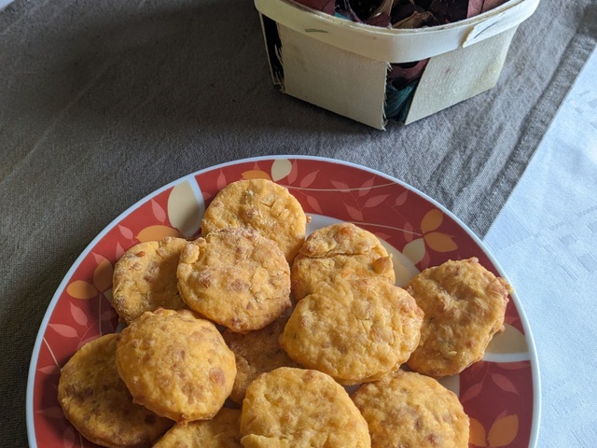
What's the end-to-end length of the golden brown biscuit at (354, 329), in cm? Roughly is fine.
That's around 6 centimeters.
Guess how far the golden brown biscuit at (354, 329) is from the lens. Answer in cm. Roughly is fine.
38 centimeters.
